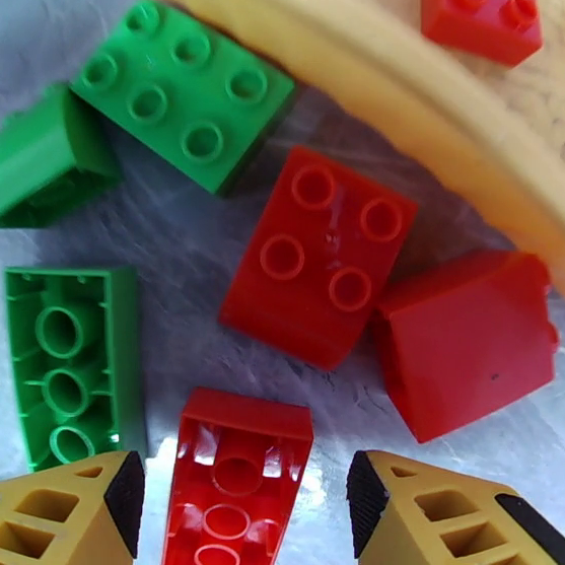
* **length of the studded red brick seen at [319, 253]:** 0.043 m
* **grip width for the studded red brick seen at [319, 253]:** 0.030 m
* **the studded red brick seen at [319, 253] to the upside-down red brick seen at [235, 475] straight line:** 0.056 m
